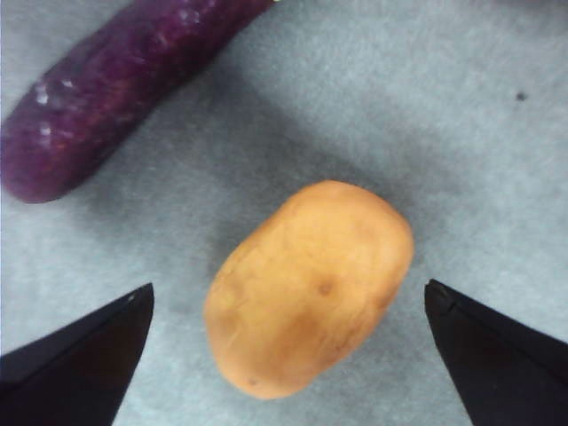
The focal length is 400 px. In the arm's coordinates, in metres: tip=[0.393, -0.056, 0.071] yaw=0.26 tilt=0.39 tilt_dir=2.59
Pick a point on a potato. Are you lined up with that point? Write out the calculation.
Potato: at (311, 286)
Going straight down, the gripper lands at: (290, 295)
Error right in the picture ≈ 0.007 m
Error up in the picture ≈ 0.003 m
Picture right, in the arm's axes = (cos(yaw), sin(yaw)) = (cos(0.26), sin(0.26)) = (0.966, 0.257)
Picture up, in the arm's axes = (-sin(yaw), cos(yaw)) = (-0.257, 0.966)
Move = error right · picture right + error up · picture up = 0.007 · (0.966, 0.257) + 0.003 · (-0.257, 0.966) = (0.006, 0.005) m
New position = tip + move = (0.393, -0.056) + (0.006, 0.005) = (0.399, -0.051) m
Length of the move = √(0.006² + 0.005²) = 0.008 m
Lined up (within 0.02 m)? 0.008 < 0.02, so yes
